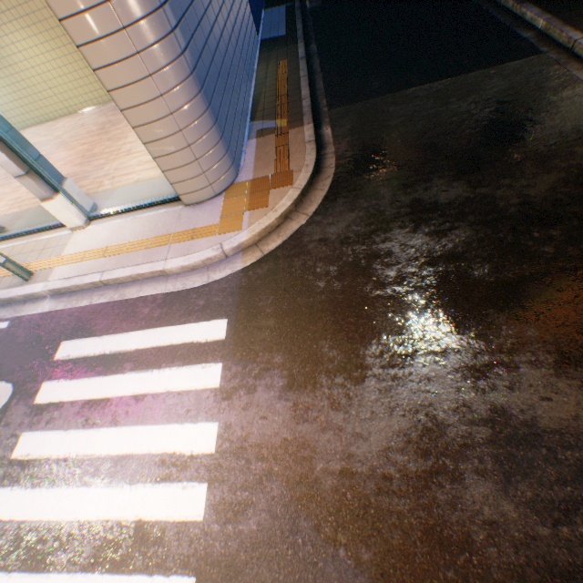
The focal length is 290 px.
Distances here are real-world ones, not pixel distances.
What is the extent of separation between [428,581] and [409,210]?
15.2 ft

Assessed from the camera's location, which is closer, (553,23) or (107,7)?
(107,7)

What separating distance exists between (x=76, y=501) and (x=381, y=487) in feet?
12.2

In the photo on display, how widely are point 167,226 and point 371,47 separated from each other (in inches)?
331

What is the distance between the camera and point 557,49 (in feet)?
21.2

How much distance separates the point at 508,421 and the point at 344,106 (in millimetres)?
7495

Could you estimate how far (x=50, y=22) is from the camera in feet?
30.7

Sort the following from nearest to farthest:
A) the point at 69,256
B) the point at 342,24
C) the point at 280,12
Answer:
1. the point at 69,256
2. the point at 342,24
3. the point at 280,12

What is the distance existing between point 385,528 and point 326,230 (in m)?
4.10

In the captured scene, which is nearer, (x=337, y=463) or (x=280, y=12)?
(x=337, y=463)

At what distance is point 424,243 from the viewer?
450 cm

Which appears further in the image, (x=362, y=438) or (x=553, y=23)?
(x=553, y=23)

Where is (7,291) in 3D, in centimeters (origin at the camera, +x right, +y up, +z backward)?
(-595, -1, -611)

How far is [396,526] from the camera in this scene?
279 cm

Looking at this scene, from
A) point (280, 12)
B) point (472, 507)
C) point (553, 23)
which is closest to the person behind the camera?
point (472, 507)

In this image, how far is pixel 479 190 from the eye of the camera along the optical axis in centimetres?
481

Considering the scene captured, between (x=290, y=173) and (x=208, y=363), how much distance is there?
13.3 ft

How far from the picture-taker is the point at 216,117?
5.53 metres

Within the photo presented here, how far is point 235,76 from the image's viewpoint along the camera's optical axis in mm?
7254

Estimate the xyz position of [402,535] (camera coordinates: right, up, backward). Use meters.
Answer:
(1.04, -2.30, -2.75)

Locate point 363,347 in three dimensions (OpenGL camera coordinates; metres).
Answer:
(0.94, -0.74, -3.84)

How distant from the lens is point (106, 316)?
209 inches

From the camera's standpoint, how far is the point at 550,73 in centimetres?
608
